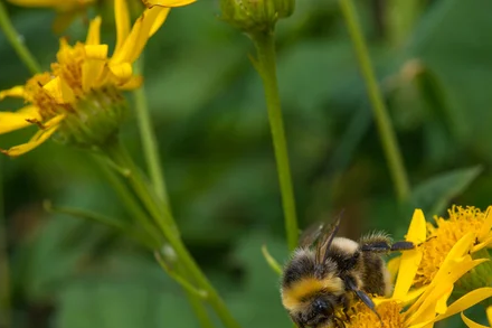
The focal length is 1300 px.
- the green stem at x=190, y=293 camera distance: 0.170 metres.
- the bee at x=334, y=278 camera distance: 0.156 metres.
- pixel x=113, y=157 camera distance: 0.167 metres.
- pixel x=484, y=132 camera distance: 0.232 metres.
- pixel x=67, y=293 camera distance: 0.236 metres.
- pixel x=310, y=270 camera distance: 0.157 metres.
